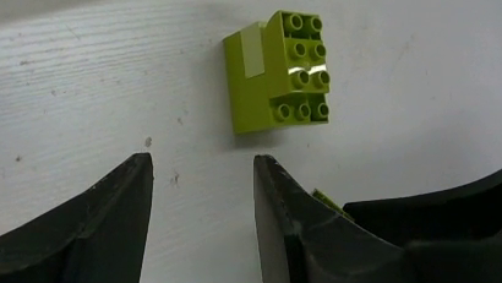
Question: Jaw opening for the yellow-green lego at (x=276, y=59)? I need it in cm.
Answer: 6.2cm.

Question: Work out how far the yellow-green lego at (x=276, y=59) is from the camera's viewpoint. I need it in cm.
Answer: 27.1cm.

